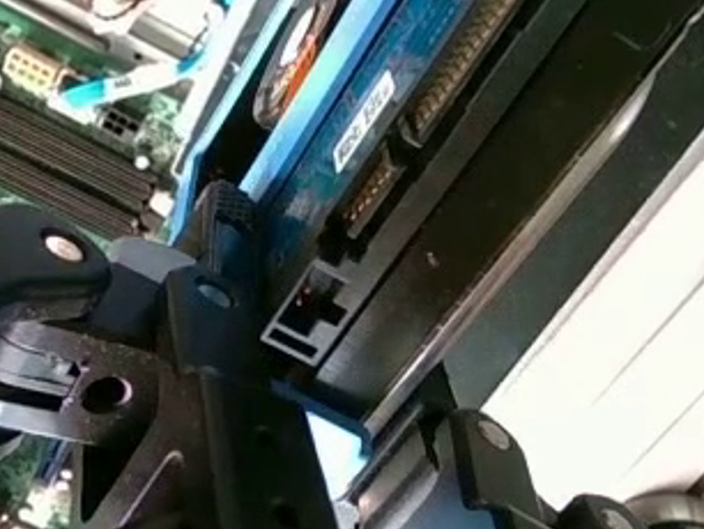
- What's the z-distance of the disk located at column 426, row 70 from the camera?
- 0.120 m from the camera.
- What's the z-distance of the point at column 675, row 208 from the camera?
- 0.415 m from the camera.
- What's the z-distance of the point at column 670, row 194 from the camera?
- 0.411 m from the camera.
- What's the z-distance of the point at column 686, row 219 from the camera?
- 0.417 m from the camera.
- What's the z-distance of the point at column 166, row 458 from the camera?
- 0.092 m from the camera.
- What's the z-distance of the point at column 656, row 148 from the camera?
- 0.217 m from the camera.
